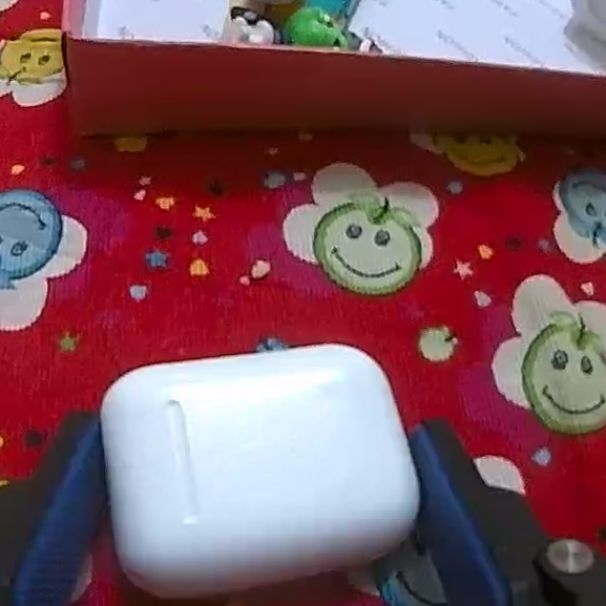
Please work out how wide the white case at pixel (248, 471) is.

2.0 inches

